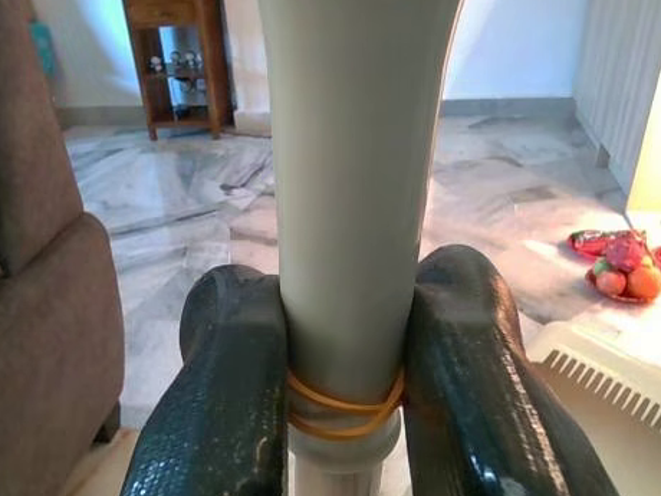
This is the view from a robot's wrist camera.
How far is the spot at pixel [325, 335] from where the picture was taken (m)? I'd say 0.08 m.
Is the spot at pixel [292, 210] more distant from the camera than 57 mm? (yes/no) yes
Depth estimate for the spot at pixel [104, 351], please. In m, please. Looks like 0.93 m.
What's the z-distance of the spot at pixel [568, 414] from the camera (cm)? 7 cm from the camera.
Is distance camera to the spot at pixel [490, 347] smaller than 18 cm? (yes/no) yes
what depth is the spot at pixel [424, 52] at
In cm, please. Roughly 6 cm from the viewpoint.
